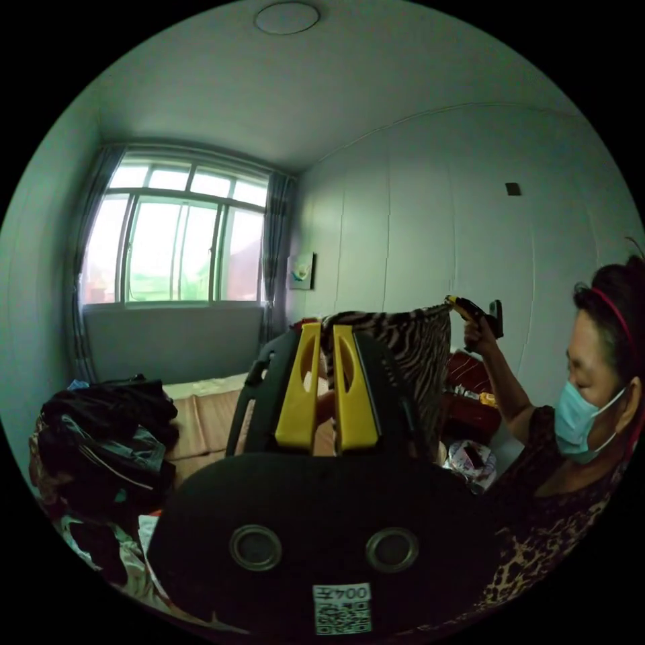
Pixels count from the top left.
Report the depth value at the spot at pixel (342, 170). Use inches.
82.5 in
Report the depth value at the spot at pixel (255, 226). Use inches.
112.9 in
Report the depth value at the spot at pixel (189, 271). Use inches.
91.2 in
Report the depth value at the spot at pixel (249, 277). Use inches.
117.9 in
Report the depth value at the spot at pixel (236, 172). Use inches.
88.4 in
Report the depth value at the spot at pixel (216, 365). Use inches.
104.2 in
